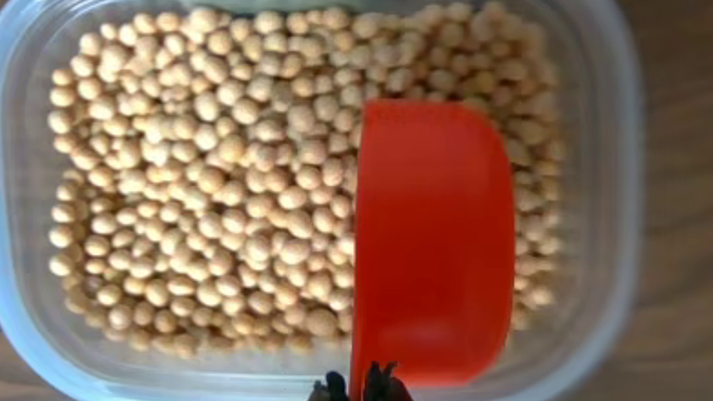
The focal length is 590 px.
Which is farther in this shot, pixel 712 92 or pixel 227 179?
pixel 712 92

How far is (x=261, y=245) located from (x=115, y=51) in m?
0.065

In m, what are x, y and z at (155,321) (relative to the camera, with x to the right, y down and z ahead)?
(-0.056, 0.034, 0.161)

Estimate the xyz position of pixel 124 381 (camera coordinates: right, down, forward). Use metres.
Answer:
(-0.059, 0.047, 0.149)

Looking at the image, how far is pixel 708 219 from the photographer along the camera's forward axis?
204mm

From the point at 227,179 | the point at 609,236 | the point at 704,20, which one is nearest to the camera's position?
the point at 609,236

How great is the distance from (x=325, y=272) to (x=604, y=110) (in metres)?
0.080

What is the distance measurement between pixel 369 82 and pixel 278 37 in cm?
2.7

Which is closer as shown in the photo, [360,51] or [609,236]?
[609,236]

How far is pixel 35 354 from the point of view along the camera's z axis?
146 millimetres

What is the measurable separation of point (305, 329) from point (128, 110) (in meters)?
0.078

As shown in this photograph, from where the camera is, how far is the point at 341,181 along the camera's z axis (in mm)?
158

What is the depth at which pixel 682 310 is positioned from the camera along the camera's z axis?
0.206 metres

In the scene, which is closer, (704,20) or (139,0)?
(139,0)

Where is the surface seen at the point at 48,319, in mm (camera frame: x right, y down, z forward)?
(-81, 31, 151)

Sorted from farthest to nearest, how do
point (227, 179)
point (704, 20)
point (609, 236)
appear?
point (704, 20) > point (227, 179) > point (609, 236)

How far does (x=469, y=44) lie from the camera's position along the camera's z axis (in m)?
0.159

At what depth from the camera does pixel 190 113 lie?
15.8cm

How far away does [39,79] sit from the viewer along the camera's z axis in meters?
0.151

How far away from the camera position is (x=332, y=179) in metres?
0.157

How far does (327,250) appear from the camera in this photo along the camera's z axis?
15.9cm

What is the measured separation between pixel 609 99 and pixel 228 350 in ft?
0.377

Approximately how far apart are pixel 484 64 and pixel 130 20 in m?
0.094
